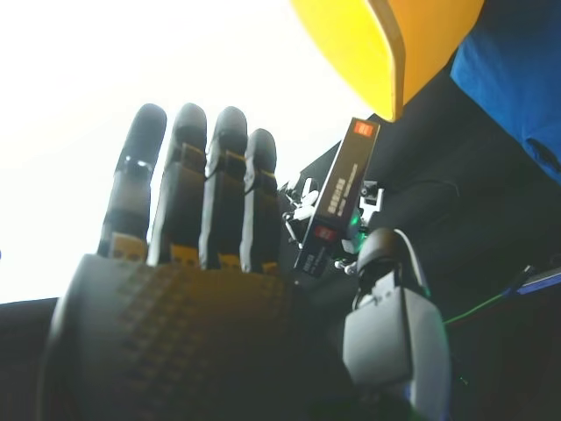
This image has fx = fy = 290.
- What depth would a depth sensor at the camera report for pixel (418,15)? Reply in plain English.
- About 26.0cm from the camera.
